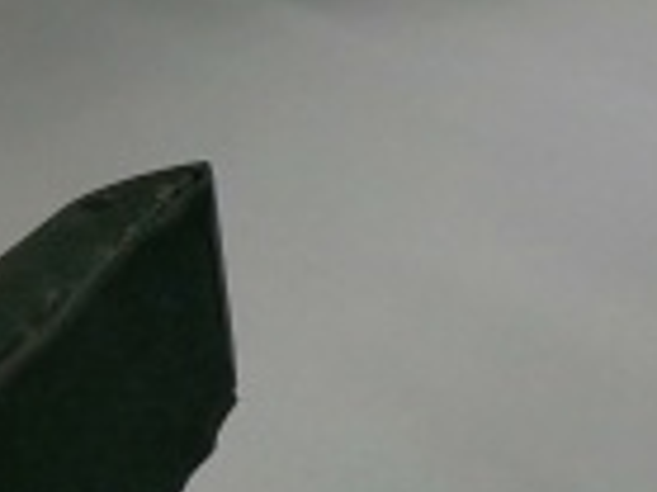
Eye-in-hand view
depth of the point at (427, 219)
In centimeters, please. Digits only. 22.1
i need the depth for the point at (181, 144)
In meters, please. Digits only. 0.250
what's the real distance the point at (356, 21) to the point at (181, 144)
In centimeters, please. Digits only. 5.9
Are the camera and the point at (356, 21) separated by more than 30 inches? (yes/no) No.
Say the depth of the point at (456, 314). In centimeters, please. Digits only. 20.2
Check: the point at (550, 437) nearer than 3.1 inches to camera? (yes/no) No.
